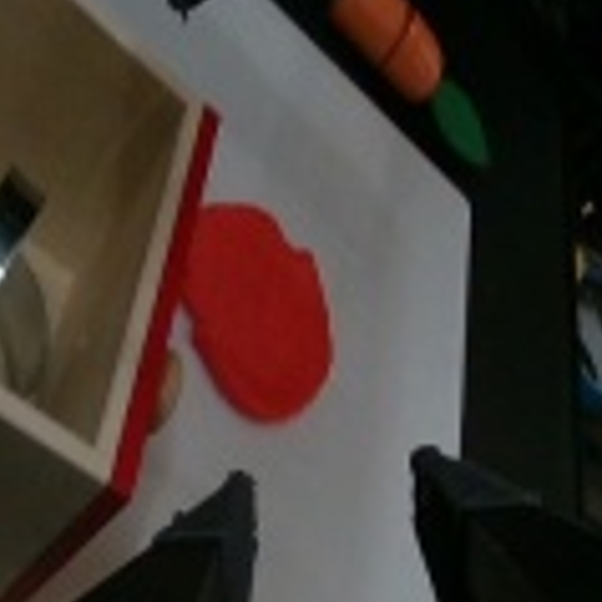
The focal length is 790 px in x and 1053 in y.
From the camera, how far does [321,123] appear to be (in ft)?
1.517

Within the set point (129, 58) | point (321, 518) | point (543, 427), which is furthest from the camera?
point (543, 427)

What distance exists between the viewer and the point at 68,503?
191mm

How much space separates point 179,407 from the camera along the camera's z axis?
0.326m

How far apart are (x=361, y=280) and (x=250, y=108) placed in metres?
0.091

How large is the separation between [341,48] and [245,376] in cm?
22.2

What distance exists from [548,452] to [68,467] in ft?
1.184

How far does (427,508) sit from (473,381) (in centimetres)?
32.9

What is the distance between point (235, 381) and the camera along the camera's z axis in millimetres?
341

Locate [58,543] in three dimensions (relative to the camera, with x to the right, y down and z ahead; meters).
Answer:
(-0.063, 0.048, 0.205)

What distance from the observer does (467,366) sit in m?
0.460

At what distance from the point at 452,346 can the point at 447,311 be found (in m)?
0.019

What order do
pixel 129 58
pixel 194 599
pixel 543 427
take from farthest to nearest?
1. pixel 543 427
2. pixel 129 58
3. pixel 194 599

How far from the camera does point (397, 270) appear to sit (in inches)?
17.89

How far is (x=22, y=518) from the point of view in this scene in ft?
0.657

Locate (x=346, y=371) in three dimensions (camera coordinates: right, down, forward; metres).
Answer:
(0.023, 0.027, 0.395)

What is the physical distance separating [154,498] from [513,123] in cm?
41.9

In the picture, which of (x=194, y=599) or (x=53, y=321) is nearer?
(x=194, y=599)

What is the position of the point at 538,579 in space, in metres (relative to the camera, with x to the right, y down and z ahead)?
(0.028, 0.025, 0.092)

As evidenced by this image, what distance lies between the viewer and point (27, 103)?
0.266 meters

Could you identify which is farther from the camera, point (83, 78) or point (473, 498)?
point (83, 78)

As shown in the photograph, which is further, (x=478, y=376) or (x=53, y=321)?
(x=478, y=376)

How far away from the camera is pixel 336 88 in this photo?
486mm
